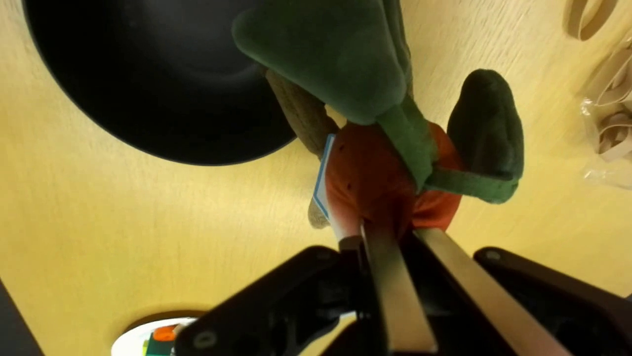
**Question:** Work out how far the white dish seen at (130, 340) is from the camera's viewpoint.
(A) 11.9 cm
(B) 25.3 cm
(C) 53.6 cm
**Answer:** (C) 53.6 cm

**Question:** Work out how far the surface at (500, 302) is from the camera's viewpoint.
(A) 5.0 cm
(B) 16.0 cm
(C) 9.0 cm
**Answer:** (C) 9.0 cm

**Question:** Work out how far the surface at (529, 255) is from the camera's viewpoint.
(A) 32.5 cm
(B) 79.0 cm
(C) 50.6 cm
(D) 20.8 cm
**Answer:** (C) 50.6 cm

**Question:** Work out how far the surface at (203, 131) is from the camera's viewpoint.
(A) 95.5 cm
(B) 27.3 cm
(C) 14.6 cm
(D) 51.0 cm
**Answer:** (B) 27.3 cm

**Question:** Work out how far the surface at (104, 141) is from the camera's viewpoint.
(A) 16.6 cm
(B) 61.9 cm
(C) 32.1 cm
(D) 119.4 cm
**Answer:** (C) 32.1 cm

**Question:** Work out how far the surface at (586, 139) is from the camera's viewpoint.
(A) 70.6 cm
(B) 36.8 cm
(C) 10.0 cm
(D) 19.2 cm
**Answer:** (B) 36.8 cm

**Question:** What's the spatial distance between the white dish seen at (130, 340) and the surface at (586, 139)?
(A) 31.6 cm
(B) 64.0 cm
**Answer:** (B) 64.0 cm

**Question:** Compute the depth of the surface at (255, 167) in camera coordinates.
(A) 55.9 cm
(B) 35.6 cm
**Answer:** (B) 35.6 cm

